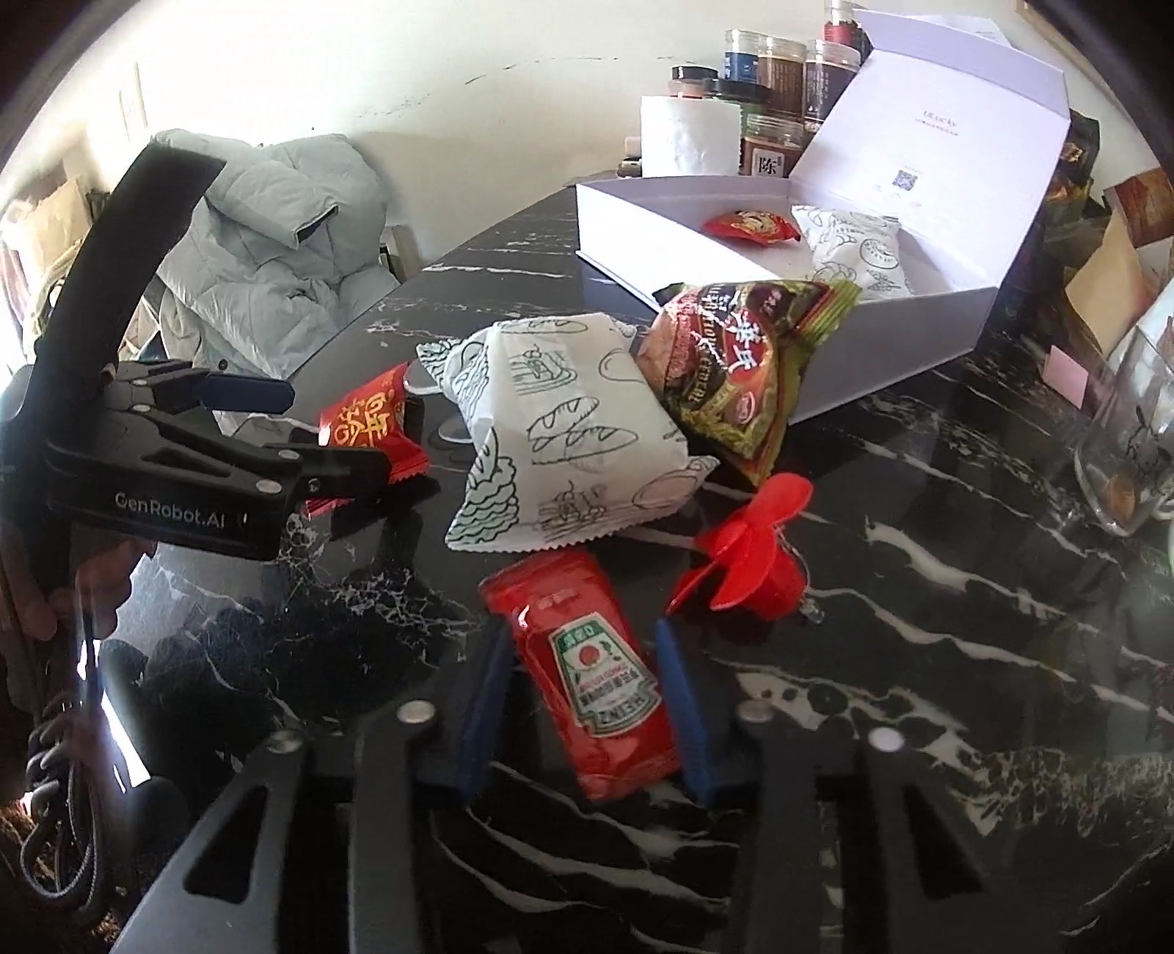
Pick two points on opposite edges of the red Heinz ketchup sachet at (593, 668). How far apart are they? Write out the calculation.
Real span ≈ 3.0 cm
Edge pixels: (542, 695), (637, 645)
Span in pixels = sqrt((637 - 542)^2 + (695 - 645)^2) = 107 px
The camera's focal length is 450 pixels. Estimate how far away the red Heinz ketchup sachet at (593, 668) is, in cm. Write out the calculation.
Depth = focal length * real span / span in pixels = 450 * 3.0 / 107 = 12.6 cm
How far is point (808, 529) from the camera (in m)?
0.151
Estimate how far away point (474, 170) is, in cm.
60.5
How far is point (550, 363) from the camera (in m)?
0.135
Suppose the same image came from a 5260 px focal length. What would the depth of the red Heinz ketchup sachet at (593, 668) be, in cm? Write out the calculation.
Depth = focal length * real span / span in pixels = 5260 * 3.0 / 107 = 147.5 cm
